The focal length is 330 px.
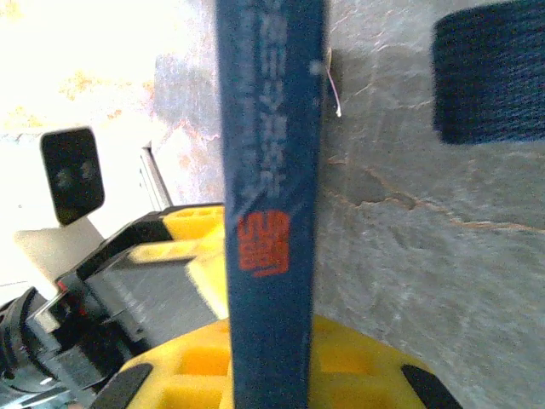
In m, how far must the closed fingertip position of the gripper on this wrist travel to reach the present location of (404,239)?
0.056

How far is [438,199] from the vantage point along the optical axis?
0.106 meters

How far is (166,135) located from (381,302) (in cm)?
34.5

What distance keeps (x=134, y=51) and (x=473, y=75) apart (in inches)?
18.33

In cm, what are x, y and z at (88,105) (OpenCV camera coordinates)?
(-26.6, -13.7, 46.9)

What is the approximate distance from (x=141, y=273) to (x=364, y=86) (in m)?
0.113

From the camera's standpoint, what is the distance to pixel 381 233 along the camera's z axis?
12.8cm

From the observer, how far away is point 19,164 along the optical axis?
14.0cm

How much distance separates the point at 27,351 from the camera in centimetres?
16.3

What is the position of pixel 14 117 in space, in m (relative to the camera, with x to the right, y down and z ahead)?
(-0.349, -0.113, 0.439)

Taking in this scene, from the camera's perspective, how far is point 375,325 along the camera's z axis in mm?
135

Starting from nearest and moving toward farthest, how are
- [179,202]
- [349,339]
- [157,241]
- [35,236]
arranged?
[349,339]
[35,236]
[157,241]
[179,202]

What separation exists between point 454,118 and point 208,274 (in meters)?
0.099

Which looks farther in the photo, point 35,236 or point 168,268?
point 35,236

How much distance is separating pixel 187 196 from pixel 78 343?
0.730ft

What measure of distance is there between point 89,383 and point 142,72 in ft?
1.421

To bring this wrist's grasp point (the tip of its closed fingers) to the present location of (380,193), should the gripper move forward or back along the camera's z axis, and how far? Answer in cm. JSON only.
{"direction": "forward", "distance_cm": 3.3}

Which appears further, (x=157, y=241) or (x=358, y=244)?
(x=157, y=241)

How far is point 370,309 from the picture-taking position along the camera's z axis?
0.137 metres

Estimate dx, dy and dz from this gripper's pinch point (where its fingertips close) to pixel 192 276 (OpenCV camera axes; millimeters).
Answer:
(-32, -6, 34)

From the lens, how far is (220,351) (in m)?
0.071

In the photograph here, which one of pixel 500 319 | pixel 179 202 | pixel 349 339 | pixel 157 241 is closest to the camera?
pixel 349 339

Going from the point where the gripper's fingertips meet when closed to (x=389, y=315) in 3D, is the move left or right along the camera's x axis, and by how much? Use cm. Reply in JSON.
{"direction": "right", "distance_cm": 4.4}

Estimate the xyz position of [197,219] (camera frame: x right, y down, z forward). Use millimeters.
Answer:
(-43, 10, 182)

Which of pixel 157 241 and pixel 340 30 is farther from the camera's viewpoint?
pixel 157 241

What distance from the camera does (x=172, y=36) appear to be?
1.117 feet

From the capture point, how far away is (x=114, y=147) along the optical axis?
536 millimetres
